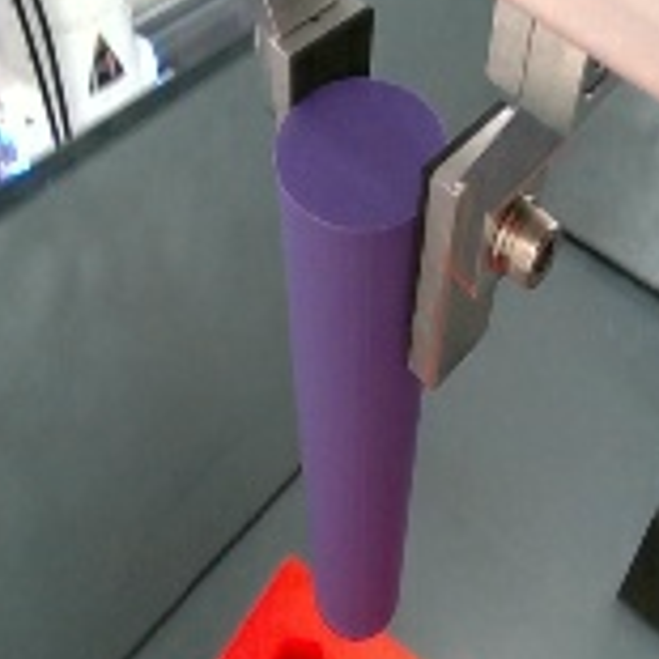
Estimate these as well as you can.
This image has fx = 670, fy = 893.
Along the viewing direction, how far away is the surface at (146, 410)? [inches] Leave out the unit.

16.8

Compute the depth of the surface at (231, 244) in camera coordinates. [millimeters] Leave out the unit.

469

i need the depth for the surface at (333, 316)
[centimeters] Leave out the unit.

13.5

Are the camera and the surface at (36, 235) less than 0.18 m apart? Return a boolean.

false

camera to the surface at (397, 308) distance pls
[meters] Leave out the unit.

0.134

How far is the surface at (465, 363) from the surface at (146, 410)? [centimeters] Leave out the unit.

25.9

